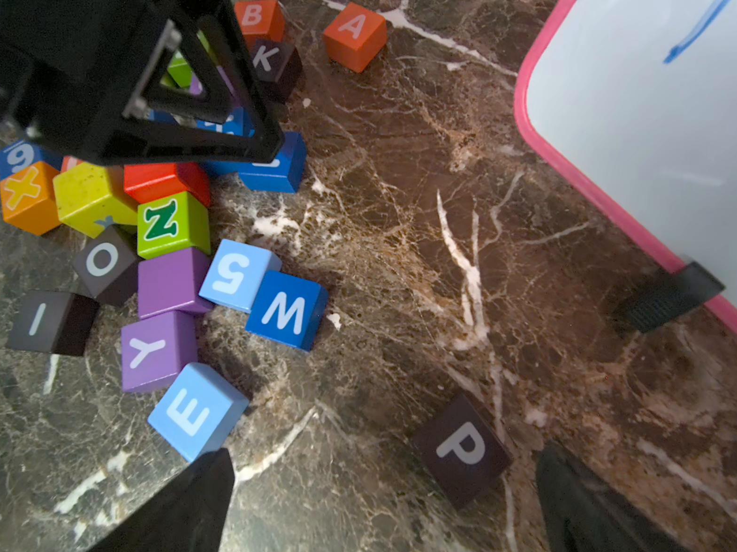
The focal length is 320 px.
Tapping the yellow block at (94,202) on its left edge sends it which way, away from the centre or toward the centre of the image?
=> toward the centre
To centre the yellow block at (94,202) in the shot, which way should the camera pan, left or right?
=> left
